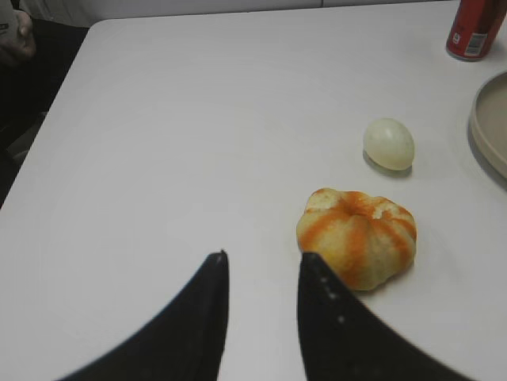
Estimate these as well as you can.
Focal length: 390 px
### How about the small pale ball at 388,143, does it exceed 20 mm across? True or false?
true

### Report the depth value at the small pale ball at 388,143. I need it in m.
0.371 m

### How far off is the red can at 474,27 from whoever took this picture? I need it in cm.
46.7 cm

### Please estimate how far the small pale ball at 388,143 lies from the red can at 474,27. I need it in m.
0.221 m

